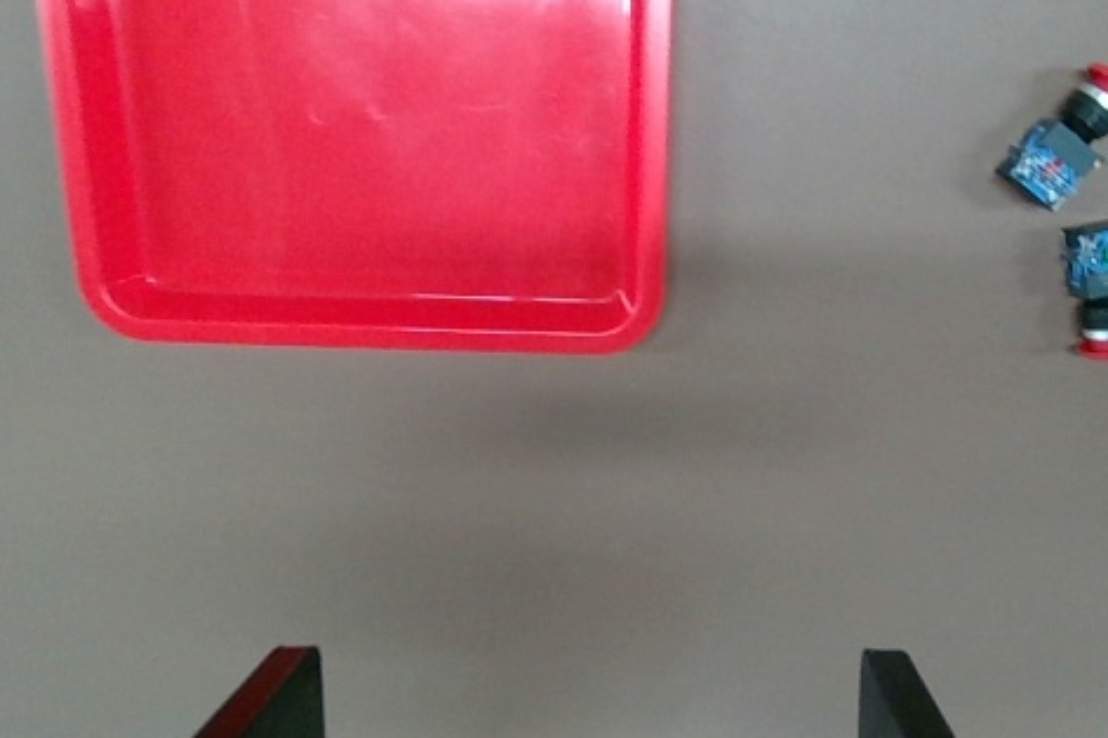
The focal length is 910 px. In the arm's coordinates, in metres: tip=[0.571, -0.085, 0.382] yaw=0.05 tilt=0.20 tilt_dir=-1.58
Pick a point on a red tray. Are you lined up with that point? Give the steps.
Red tray: at (358, 81)
Spot straight below the gripper: (638, 252)
Error right in the picture ≈ -0.155 m
Error up in the picture ≈ 0.097 m
Picture right, in the arm's axes = (cos(yaw), sin(yaw)) = (cos(0.05), sin(0.05)) = (0.999, 0.050)
Picture up, in the arm's axes = (-sin(yaw), cos(yaw)) = (-0.050, 0.999)
Move = error right · picture right + error up · picture up = -0.155 · (0.999, 0.050) + 0.097 · (-0.050, 0.999) = (-0.160, 0.089) m
Target = tip + move = (0.571, -0.085) + (-0.160, 0.089) = (0.411, 0.004) m
Distance to move = √((-0.160)² + 0.089²) = 0.183 m
Lined up (within 0.02 m)? 0.183 ≥ 0.02, so no
